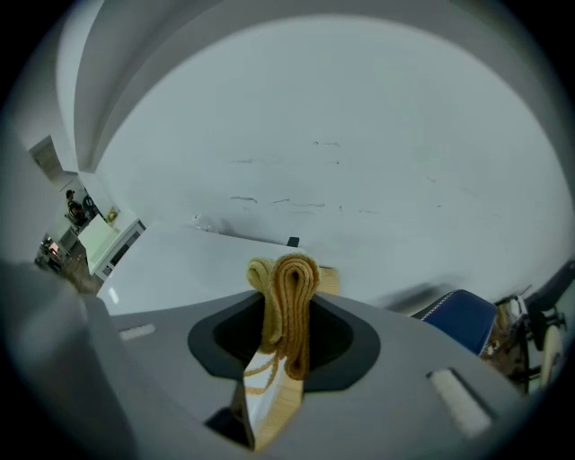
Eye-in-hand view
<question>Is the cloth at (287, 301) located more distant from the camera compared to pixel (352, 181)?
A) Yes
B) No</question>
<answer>B</answer>
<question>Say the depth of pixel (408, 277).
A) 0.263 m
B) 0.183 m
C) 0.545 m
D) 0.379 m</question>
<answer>D</answer>
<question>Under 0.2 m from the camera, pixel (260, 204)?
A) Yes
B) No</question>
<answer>B</answer>
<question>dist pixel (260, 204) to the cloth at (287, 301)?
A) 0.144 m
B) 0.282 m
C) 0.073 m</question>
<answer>B</answer>
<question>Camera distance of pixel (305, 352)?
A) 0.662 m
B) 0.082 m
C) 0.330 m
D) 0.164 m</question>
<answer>B</answer>
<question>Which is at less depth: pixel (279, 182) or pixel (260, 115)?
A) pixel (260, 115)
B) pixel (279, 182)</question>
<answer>A</answer>
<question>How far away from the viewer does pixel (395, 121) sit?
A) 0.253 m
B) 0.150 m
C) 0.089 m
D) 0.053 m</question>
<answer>B</answer>
